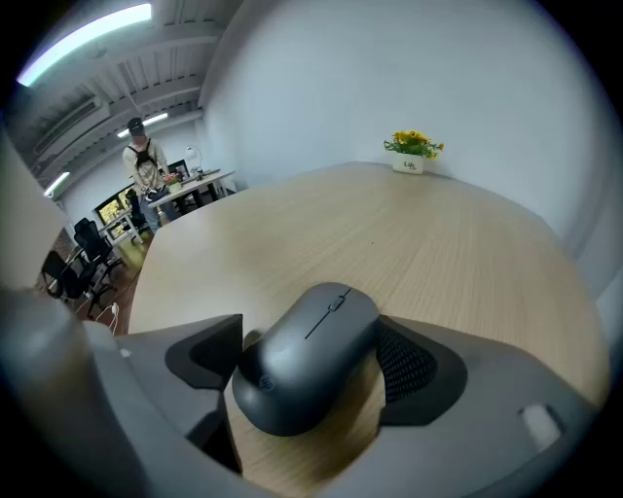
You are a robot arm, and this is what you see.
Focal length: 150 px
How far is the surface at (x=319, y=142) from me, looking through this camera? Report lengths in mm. roughly 957 millimetres
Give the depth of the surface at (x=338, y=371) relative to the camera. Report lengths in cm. roughly 6.5 centimetres
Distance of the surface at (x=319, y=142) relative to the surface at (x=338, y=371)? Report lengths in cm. roughly 123.2 centimetres
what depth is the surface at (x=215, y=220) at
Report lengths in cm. roughly 30.6 centimetres
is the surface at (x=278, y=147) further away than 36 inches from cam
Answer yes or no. yes
